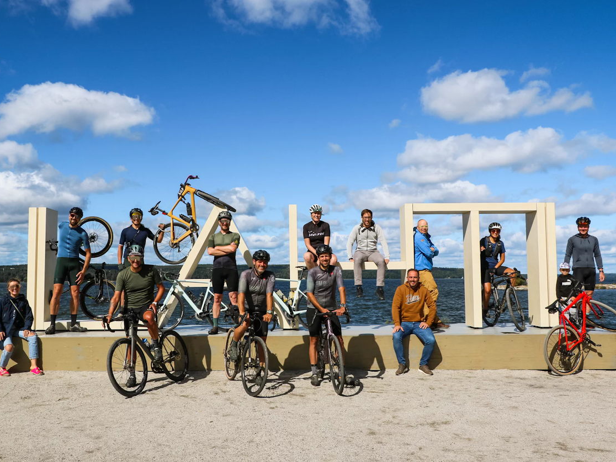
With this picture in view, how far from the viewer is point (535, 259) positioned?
366 inches

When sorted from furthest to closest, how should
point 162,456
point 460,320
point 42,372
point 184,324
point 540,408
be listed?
point 460,320, point 184,324, point 42,372, point 540,408, point 162,456

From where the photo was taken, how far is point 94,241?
9332mm

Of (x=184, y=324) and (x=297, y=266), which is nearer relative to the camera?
(x=297, y=266)

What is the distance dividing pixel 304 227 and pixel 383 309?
130ft

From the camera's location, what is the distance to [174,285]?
8926 millimetres

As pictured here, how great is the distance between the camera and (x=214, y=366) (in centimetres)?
797

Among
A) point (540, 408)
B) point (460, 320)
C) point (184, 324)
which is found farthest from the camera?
point (460, 320)

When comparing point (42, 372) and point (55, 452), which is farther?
point (42, 372)

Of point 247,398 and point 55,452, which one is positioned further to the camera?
point 247,398

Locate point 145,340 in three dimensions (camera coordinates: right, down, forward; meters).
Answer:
(-2.62, 1.77, 7.70)

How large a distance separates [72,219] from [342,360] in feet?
17.7

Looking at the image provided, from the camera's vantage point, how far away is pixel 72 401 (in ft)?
20.4

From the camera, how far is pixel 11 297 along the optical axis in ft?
25.3

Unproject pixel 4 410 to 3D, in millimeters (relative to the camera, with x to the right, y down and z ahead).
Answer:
(-3790, 2246, 5880)

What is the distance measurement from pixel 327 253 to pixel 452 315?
32725mm

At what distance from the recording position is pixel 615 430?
5115mm

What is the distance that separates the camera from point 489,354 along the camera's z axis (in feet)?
26.3

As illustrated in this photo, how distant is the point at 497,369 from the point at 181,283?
18.8ft

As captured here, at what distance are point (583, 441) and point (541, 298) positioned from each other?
15.8ft

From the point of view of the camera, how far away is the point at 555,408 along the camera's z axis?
232 inches

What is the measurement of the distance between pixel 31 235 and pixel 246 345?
5.22 metres

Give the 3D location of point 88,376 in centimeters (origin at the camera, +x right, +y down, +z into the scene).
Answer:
(-355, 234, 765)
